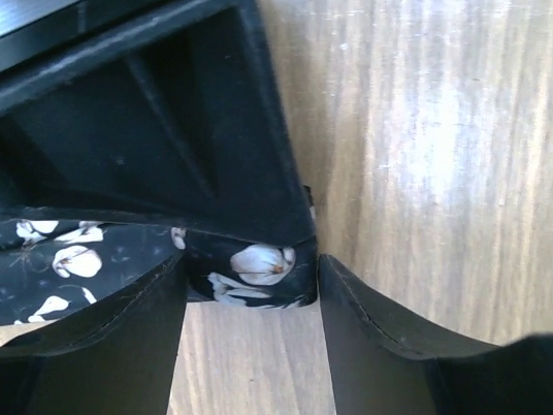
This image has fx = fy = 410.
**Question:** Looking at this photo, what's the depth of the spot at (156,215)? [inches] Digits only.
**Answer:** 4.0

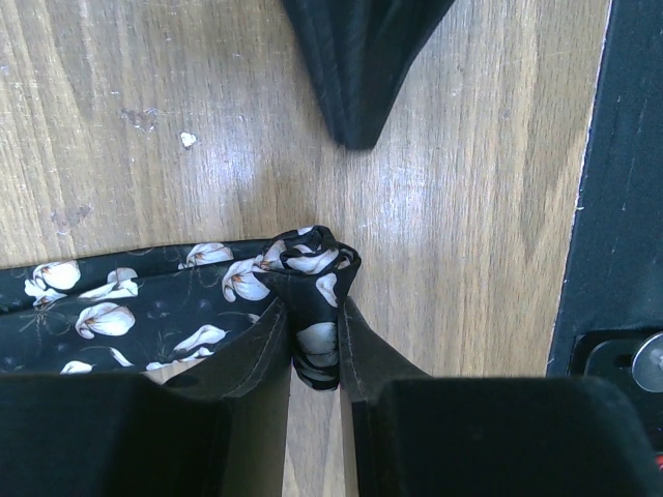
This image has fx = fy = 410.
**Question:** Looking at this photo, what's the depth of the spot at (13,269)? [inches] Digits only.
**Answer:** 5.7

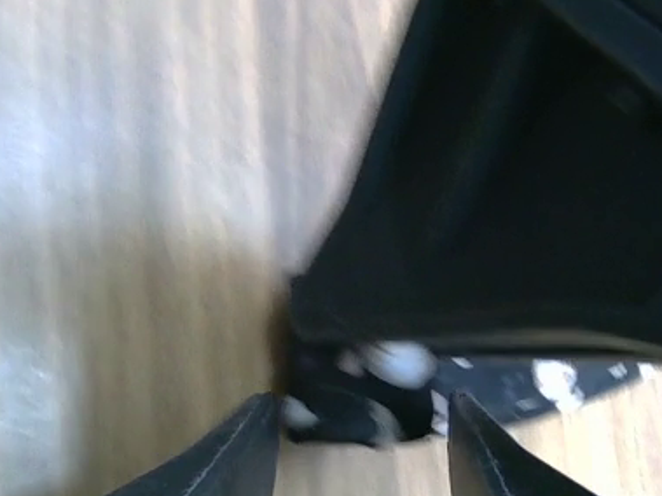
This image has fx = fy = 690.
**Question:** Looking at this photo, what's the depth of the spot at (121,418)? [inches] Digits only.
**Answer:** 5.3

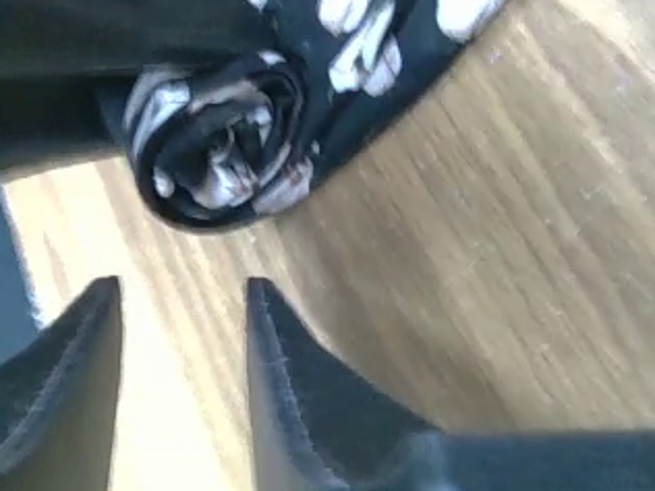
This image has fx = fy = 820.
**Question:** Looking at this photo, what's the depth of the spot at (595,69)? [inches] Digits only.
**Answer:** 5.1

